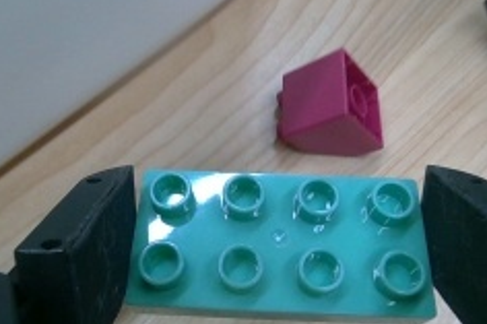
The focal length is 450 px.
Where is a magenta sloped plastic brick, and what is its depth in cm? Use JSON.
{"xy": [329, 95], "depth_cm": 16.9}
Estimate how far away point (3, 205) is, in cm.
17.4
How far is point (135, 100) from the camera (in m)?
0.198
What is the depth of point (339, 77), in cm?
16.9
